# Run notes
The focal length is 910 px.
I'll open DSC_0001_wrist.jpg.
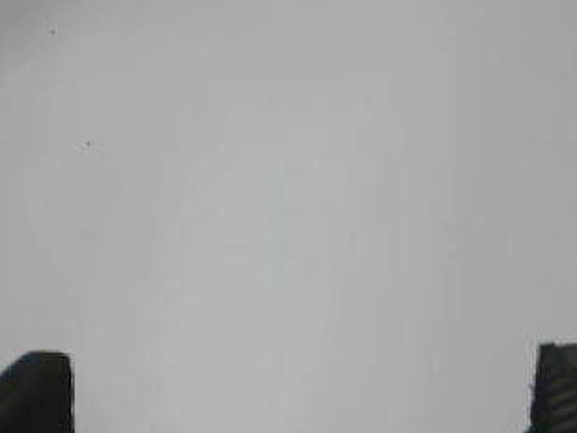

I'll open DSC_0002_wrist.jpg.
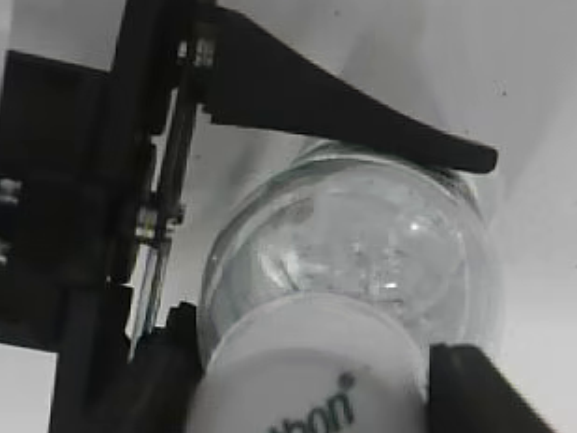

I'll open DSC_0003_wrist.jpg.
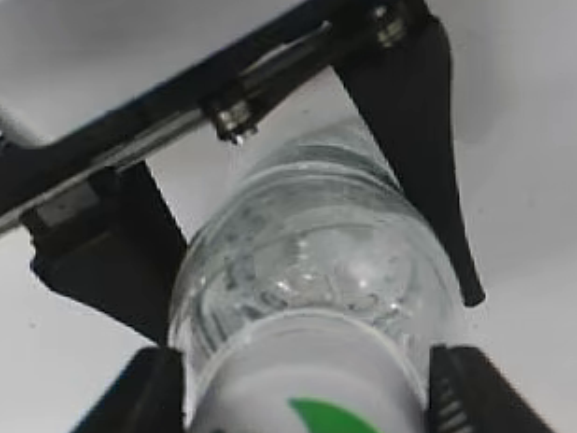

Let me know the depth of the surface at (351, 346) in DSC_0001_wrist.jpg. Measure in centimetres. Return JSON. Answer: {"value_cm": 38.8}
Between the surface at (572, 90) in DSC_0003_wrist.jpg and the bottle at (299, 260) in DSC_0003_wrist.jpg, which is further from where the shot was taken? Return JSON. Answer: {"value": "surface at (572, 90) in DSC_0003_wrist.jpg"}
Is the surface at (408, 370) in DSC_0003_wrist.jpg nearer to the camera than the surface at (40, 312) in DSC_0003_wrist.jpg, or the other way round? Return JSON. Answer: {"value": "surface at (408, 370) in DSC_0003_wrist.jpg"}
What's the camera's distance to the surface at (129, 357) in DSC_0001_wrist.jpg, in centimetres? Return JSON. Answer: {"value_cm": 38.2}
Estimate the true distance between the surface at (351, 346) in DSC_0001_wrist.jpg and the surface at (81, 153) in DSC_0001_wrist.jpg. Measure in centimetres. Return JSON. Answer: {"value_cm": 16.3}
